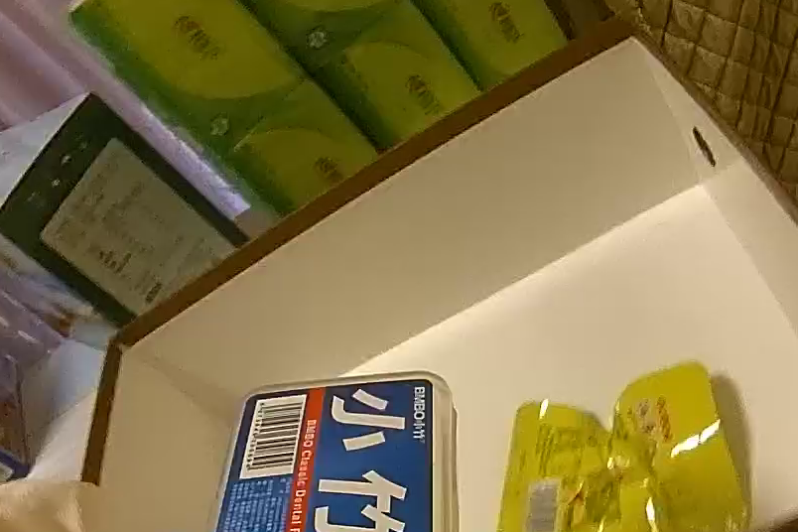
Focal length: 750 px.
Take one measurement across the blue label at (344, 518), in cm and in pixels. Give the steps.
Physical span ≈ 4.0 cm
Edges: (218, 518), (431, 519)
Apparent span = sqrt((431 - 218)^2 + (519 - 518)^2) = 213 px
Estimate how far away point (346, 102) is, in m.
0.448
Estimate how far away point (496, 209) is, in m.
0.371
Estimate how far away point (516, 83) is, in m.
0.318
